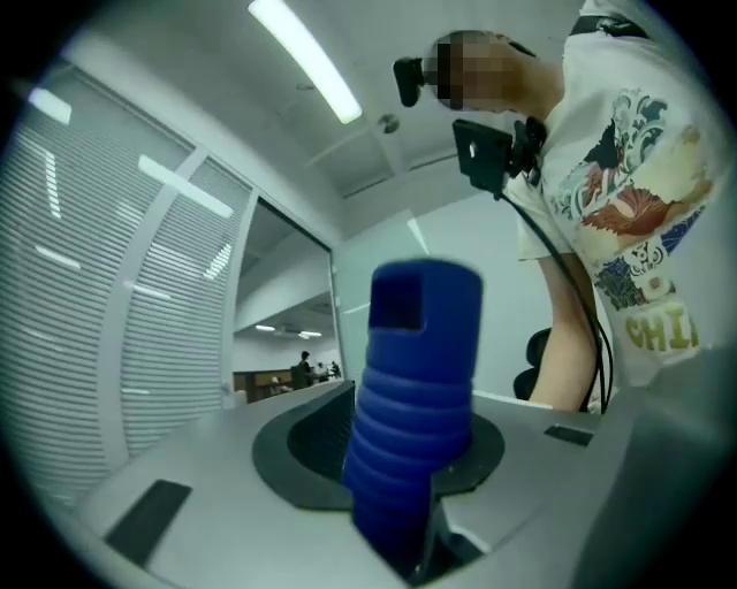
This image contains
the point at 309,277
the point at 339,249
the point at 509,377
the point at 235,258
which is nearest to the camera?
the point at 235,258

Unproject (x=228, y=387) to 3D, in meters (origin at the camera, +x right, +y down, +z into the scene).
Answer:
(-0.674, 0.423, 0.612)

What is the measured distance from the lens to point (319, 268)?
289.4 centimetres

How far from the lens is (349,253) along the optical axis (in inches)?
72.52

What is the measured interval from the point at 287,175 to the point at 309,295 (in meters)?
1.865

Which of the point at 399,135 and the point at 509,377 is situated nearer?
the point at 509,377

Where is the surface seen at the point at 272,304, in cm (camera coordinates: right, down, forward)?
(-204.4, 16.1, 320.6)

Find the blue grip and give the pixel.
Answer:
(415,390)

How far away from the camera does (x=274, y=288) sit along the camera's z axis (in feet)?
10.690

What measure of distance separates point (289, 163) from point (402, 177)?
1.892 m

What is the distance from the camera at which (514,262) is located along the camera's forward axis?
1.287m

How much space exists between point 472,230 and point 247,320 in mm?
4488

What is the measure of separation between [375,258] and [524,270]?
1393 mm

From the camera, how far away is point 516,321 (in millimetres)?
1222

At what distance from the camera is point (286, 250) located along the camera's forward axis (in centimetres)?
338.2

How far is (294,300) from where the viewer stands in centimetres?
299.0

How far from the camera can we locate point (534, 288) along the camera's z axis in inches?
46.52

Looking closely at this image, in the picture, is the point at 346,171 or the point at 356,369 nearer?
the point at 356,369
